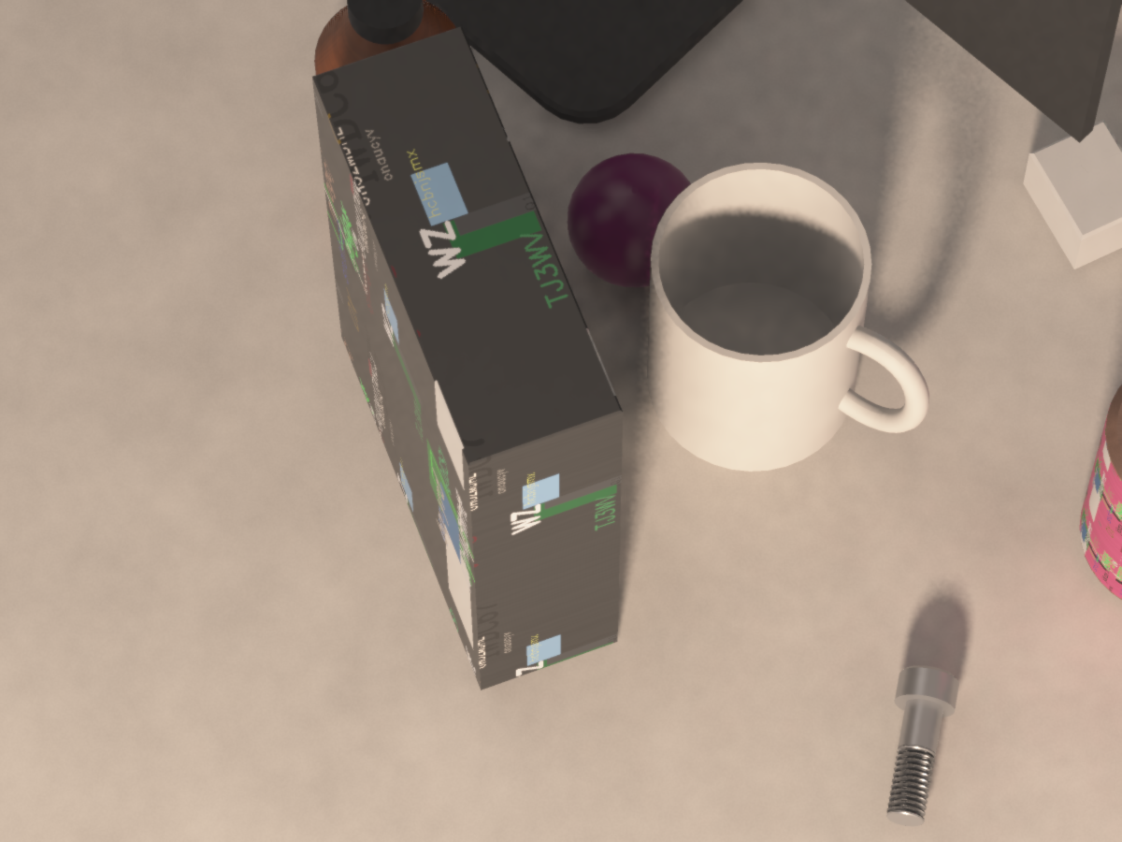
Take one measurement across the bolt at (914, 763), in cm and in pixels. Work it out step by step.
Actual span ≈ 6.5 cm
Endpoints: (904, 825), (931, 666)
Span in pixels = √((931 − 904)² + (825 − 666)²) = 161 px
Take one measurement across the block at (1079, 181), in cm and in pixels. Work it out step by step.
Actual span ≈ 5.3 cm
Endpoints: (1060, 139), (1112, 252)
Span in pixels = √((1112 − 1060)² + (252 − 139)²) = 124 px
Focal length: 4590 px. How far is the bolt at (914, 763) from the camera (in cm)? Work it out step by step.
Distance from the camera = focal length × actual span ÷ span in pixels = 4590 × 6.5 ÷ 161 = 185.3 cm
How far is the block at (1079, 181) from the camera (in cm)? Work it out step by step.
Distance from the camera = focal length × actual span ÷ span in pixels = 4590 × 5.3 ÷ 124 = 196.2 cm
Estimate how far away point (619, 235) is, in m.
1.907
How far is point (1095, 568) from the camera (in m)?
1.891
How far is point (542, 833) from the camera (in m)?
1.857
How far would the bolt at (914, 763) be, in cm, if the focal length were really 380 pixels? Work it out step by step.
Distance from the camera = focal length × actual span ÷ span in pixels = 380 × 6.5 ÷ 161 = 15.3 cm
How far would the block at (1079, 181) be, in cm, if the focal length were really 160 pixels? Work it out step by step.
Distance from the camera = focal length × actual span ÷ span in pixels = 160 × 5.3 ÷ 124 = 6.8 cm
